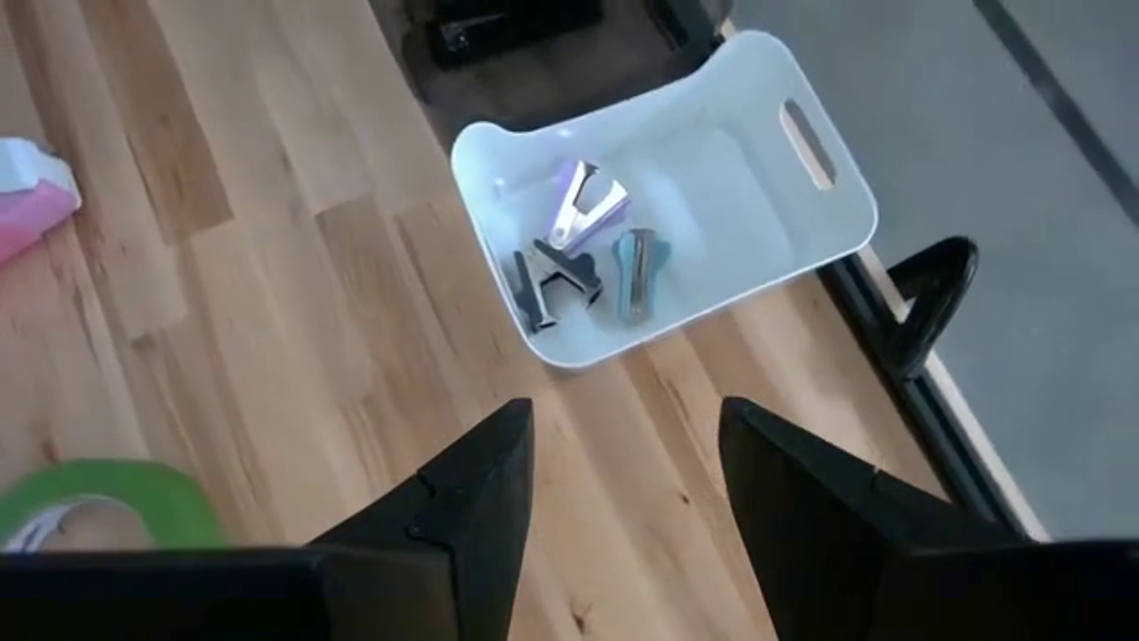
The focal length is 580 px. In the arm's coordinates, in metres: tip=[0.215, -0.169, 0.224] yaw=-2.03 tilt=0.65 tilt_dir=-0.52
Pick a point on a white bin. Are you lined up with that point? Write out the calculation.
White bin: pixel (782, 203)
Going straight down, the gripper lands at: (577, 467)
Offset right in the picture: about 0.128 m
Offset up in the picture: about 0.163 m
Picture right, in the arm's axes = (cos(yaw), sin(yaw)) = (cos(-2.03), sin(-2.03)) = (-0.443, -0.896)
Picture up, in the arm's axes = (-sin(yaw), cos(yaw)) = (0.896, -0.443)
Move = offset right * picture right + offset up * picture up = 0.128 * (-0.443, -0.896) + 0.163 * (0.896, -0.443) = (0.089, -0.187) m
Goal = tip + move = (0.215, -0.169) + (0.089, -0.187) = (0.304, -0.356) m
Length of the move = sqrt(0.089^2 + (-0.187)^2) = 0.207 m
Lined up (within 0.02 m)? 0.207 >= 0.02, so no
